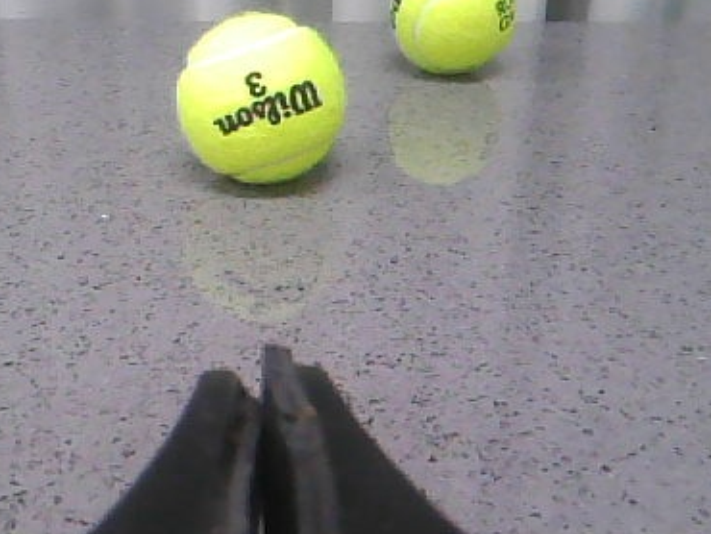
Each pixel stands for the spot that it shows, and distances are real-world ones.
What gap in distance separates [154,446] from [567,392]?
0.112 metres

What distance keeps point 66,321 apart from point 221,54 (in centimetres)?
13.0

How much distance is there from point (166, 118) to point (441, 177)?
0.147m

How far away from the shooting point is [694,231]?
36.0 centimetres

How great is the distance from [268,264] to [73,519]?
0.431ft

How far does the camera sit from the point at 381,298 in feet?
1.010

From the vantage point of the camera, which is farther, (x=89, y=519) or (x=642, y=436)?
(x=642, y=436)

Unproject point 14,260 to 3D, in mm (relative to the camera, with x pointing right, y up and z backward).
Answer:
(-119, 2, -321)

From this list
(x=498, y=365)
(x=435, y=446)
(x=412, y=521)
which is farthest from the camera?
(x=498, y=365)

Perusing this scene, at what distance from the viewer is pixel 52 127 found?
44.1 cm

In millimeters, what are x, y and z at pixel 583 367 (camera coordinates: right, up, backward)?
(64, -28, -277)

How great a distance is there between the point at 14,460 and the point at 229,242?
0.128 metres

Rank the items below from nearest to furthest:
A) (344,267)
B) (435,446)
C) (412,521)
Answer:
(412,521), (435,446), (344,267)

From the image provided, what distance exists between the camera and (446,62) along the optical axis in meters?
0.513

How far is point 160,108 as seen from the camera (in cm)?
46.9

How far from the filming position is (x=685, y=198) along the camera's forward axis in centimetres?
38.7

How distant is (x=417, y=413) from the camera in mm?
255

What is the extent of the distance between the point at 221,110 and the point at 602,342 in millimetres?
162

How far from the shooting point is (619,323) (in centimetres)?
30.0

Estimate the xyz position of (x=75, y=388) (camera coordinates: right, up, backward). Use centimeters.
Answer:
(-7.7, -3.4, -25.8)

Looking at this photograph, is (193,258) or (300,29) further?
(300,29)

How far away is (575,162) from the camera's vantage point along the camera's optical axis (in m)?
0.417

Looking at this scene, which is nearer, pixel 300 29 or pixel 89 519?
pixel 89 519
